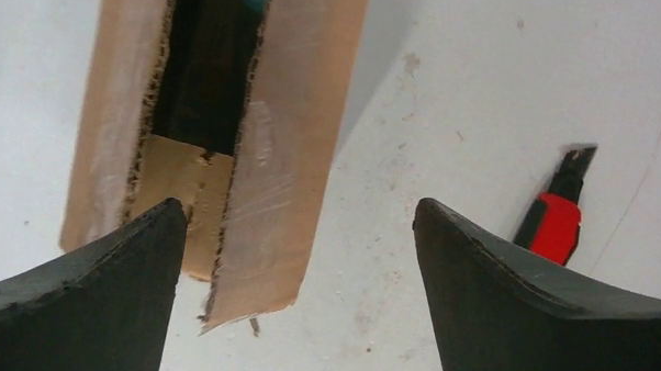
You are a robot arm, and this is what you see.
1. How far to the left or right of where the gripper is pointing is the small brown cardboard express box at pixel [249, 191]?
1.5 centimeters left
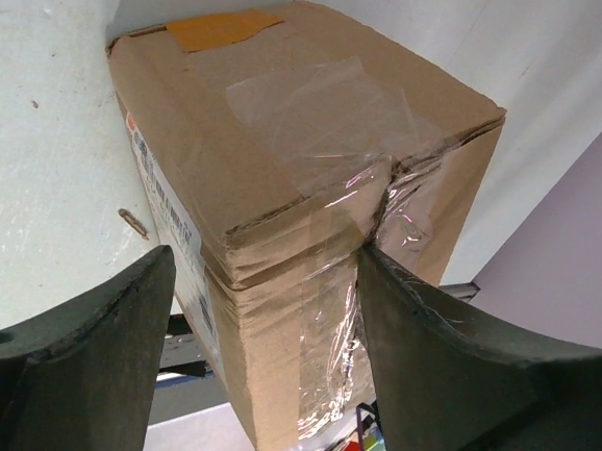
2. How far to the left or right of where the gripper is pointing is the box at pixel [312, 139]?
1.4 centimeters right
